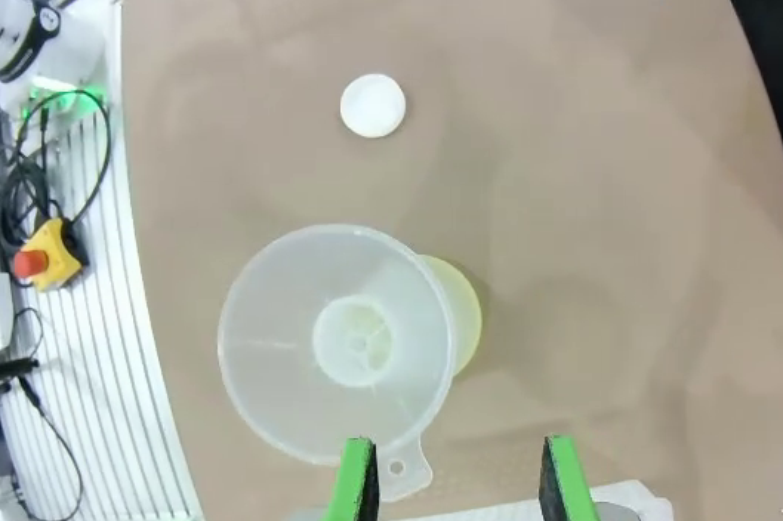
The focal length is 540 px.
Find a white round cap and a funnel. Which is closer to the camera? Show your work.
White round cap: at (373, 99), depth ≈ 41.2 cm
Funnel: at (338, 329), depth ≈ 27.0 cm
Comparison: 27.0 < 41.2
Closer to the camera: funnel
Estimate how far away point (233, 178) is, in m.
0.444
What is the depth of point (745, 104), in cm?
37.0
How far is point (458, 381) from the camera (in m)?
0.429
